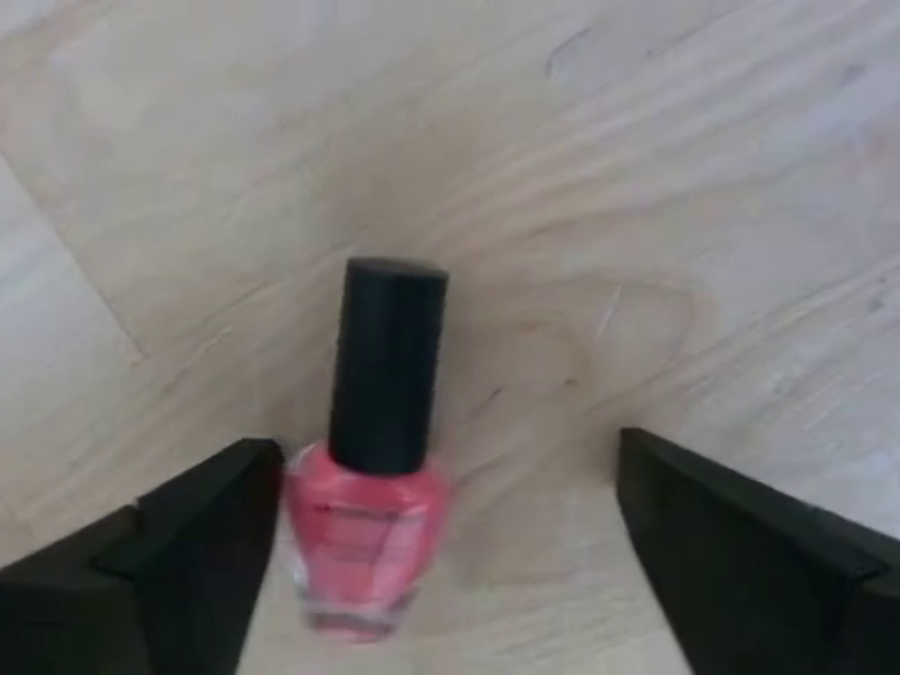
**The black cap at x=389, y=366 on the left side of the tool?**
yes

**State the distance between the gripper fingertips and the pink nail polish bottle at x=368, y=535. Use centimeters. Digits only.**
2.6

